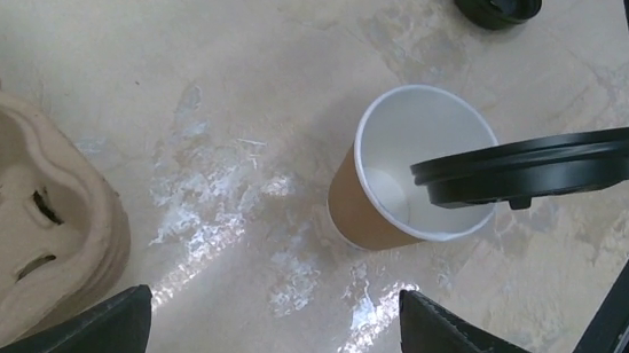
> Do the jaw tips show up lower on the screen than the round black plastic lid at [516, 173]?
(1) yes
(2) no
1
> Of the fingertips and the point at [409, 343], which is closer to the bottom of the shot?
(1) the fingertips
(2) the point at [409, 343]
2
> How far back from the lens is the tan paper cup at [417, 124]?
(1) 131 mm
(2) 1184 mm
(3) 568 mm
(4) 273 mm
4
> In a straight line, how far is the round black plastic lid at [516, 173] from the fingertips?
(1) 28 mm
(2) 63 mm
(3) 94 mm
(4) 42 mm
3
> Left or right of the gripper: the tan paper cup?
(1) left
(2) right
2
